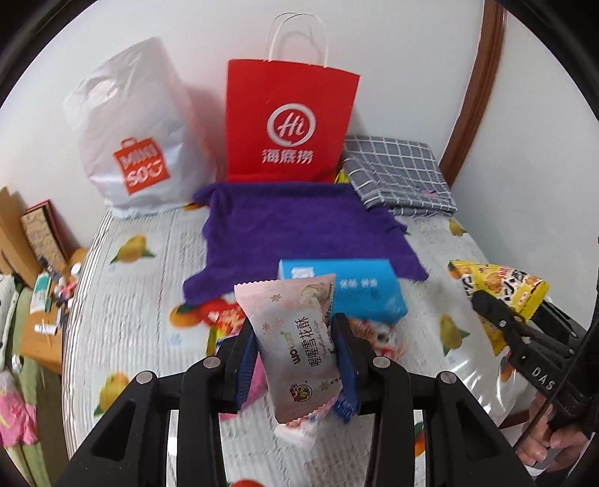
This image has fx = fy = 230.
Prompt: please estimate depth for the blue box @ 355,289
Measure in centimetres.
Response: 26.6 cm.

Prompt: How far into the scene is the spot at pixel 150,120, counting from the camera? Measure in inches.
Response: 9.5 in.

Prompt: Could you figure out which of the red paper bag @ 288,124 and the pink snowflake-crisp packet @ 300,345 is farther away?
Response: The red paper bag.

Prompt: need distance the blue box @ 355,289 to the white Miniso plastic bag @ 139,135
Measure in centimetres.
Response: 38.3 cm.

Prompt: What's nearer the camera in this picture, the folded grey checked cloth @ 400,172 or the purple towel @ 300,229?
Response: The purple towel.

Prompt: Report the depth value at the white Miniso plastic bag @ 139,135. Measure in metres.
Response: 0.253 m.

